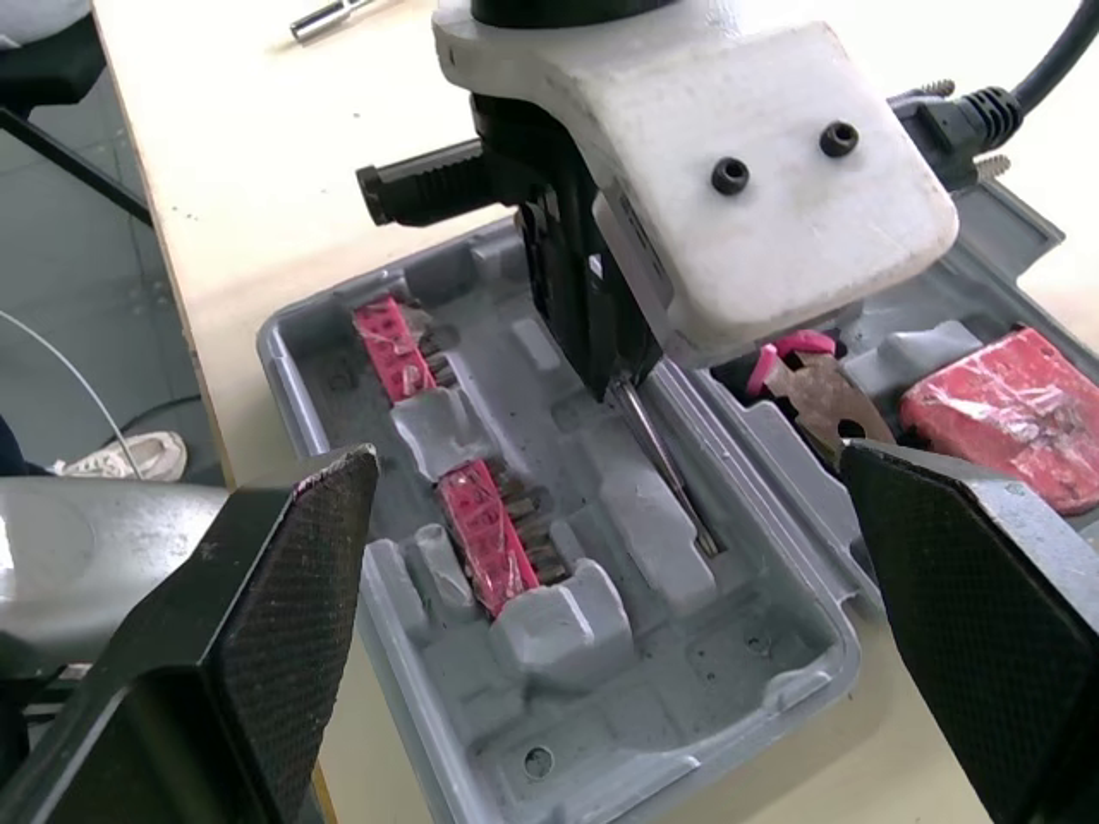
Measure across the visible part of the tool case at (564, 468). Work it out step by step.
Actual size ≈ 19.5 cm
Endpoints: (470, 235), (694, 789)
Size in the image = √((694 - 470)² + (789 - 235)²) = 598 px
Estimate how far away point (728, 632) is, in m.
0.19
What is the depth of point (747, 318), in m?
0.10
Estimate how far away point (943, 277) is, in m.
0.25
